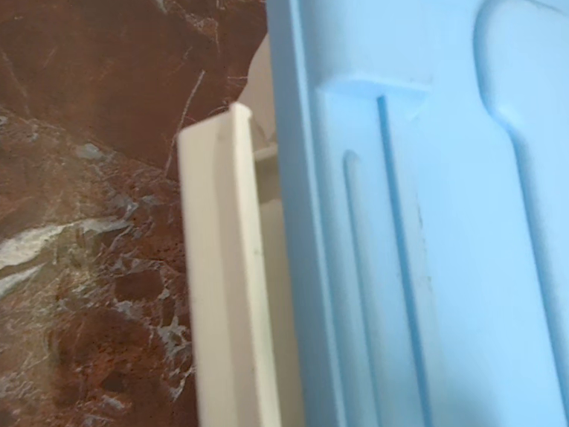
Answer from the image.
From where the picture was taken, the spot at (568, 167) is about 4.6 in away.
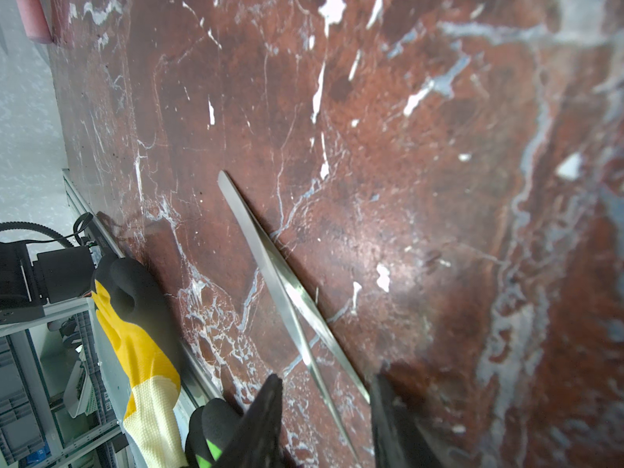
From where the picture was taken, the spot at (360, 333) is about 3.8 in away.
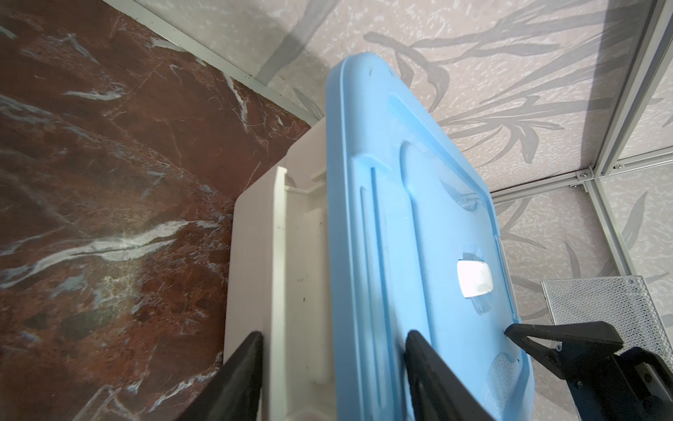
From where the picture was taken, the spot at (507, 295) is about 11.5 in away.
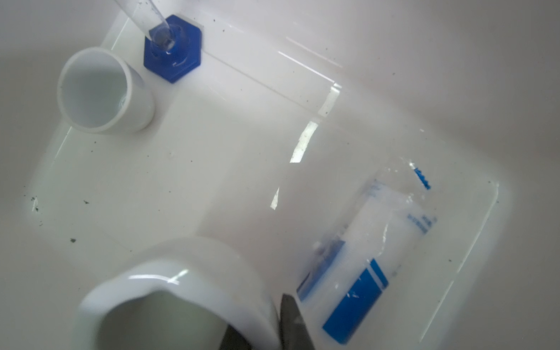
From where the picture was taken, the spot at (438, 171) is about 5.8 in away.
